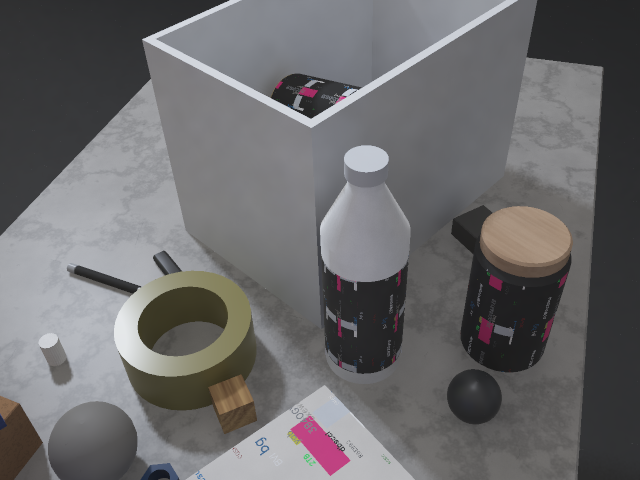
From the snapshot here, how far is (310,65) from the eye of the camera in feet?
2.44

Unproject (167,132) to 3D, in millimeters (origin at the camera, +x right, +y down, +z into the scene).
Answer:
(-142, -100, 640)

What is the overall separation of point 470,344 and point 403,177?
156 millimetres

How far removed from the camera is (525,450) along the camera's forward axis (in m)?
0.53

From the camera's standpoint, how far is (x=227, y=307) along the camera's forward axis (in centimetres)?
58.8

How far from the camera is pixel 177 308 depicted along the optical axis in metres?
0.62

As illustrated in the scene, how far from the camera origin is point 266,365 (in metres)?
0.60

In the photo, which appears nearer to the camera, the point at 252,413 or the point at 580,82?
the point at 252,413

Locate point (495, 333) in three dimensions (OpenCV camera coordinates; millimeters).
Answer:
(141, 75, 552)

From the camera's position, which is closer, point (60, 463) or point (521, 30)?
point (60, 463)

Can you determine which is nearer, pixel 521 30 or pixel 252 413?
pixel 252 413

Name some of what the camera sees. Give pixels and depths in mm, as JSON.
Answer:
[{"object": "jar", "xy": [515, 287], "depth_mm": 510}, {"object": "pen", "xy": [102, 278], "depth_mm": 673}]

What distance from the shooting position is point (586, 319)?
627 mm

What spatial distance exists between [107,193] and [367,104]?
0.39m

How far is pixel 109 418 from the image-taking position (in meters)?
0.50

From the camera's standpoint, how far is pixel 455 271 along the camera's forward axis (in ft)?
2.22

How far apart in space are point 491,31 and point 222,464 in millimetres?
424

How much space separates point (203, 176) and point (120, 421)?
0.23 meters
